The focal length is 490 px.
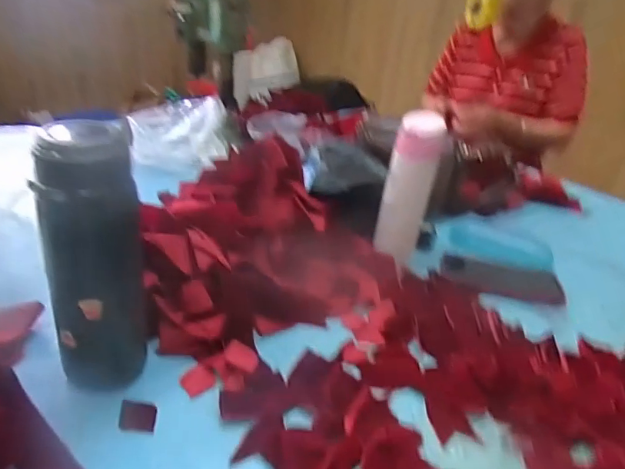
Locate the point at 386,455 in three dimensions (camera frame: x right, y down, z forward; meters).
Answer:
(0.063, 0.192, 0.428)

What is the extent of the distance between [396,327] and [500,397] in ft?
0.436

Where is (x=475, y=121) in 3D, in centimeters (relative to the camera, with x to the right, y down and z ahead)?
(42.6, -29.7, 131.8)

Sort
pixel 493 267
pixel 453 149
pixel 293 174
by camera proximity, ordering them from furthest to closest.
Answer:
pixel 453 149, pixel 493 267, pixel 293 174

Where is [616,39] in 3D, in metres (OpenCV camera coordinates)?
(1.103, -0.710, 1.865)

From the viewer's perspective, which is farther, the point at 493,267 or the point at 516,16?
the point at 516,16

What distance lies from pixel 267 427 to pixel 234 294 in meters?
0.146

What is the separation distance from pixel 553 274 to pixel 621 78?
1.561 m

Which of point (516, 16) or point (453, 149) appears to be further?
point (516, 16)

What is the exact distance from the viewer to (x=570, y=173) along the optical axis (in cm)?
219.5

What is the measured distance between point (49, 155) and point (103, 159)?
0.127ft

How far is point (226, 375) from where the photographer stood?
1.621ft

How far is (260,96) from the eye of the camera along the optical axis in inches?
46.80

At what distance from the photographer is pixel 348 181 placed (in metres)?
0.730

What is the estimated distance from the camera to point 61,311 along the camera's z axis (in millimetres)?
410

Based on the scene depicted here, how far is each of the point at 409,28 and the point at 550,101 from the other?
119.4cm

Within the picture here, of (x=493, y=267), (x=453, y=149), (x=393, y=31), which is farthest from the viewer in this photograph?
(x=393, y=31)

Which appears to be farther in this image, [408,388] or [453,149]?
[453,149]

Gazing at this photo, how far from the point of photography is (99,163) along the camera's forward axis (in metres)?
0.370

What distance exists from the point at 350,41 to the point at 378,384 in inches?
94.42

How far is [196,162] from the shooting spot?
36.68 inches

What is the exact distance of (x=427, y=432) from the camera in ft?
1.560

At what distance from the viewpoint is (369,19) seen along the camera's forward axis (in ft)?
8.110
